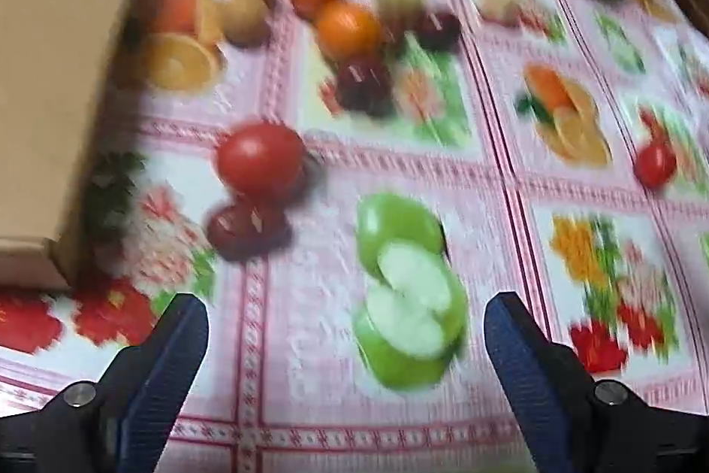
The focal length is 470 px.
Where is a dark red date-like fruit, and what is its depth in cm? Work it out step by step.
Pixel: (240, 231)
Edge pixels: (211, 245), (283, 213)
Apparent span = √((283 - 211)² + (245 - 213)²) = 79 px
Physical span ≈ 3.0 cm
Distance from the camera = focal length · physical span / apparent span = 470 · 3.0 / 79 = 17.8 cm
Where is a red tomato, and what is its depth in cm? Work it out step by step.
Pixel: (261, 157)
Edge pixels: (215, 155), (303, 165)
Apparent span = √((303 - 215)² + (165 - 155)²) = 89 px
Physical span ≈ 3.4 cm
Distance from the camera = focal length · physical span / apparent span = 470 · 3.4 / 89 = 18.0 cm
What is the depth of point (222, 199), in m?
0.184
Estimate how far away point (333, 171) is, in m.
0.207
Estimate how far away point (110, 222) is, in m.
0.164
